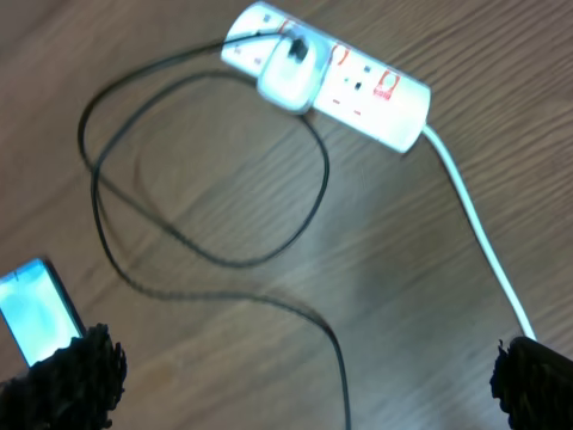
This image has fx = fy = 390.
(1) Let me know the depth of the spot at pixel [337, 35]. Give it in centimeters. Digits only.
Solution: 38.3
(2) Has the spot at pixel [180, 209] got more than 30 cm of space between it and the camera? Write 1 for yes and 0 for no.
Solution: 1
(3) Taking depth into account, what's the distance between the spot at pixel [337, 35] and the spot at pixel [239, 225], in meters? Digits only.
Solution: 0.216
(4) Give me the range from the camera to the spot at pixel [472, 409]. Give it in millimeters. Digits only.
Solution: 373
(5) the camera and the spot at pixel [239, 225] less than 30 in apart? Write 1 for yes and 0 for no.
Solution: 1
